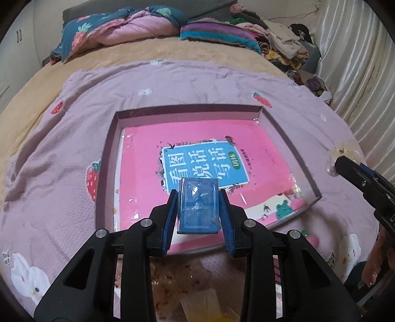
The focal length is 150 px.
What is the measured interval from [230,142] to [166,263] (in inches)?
8.43

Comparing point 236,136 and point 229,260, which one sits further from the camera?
point 236,136

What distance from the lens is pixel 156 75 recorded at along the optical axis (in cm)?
38.1

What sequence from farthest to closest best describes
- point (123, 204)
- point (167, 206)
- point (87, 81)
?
point (87, 81) → point (123, 204) → point (167, 206)

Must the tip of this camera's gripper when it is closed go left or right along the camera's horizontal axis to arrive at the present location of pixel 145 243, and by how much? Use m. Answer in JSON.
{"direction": "left", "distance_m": 0.025}

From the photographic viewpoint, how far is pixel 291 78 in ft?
3.890

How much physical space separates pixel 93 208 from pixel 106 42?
1.134 m

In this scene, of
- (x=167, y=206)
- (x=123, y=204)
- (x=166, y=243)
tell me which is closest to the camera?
(x=166, y=243)

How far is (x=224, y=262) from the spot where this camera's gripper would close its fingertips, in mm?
97

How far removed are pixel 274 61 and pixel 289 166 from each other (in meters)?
1.582

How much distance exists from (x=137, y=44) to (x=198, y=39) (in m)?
0.419

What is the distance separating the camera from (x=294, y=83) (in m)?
0.544

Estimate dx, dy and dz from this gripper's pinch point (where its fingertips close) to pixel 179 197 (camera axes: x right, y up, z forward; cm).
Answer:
(-1.3, 0.6, -2.3)

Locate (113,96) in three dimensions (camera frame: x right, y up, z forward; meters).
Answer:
(-0.202, 0.147, 0.303)

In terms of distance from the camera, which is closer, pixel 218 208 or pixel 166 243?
pixel 166 243

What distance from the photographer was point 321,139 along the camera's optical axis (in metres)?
0.317

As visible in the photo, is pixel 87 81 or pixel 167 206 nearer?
pixel 167 206

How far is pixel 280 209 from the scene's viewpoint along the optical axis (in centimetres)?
19.8

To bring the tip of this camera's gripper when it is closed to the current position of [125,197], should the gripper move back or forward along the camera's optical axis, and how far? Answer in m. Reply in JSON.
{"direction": "forward", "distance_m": 0.052}

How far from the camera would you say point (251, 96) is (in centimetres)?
37.9

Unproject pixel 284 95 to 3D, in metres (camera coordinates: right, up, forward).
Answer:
(0.302, 0.218, 0.436)

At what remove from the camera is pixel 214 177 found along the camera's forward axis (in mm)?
219

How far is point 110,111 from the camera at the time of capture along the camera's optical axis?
0.270 m

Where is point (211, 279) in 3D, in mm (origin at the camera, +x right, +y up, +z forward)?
(17, -141, 135)

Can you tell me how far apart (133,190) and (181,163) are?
0.080m

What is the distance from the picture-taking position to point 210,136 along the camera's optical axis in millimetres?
271

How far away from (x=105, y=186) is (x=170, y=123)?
16.4 cm
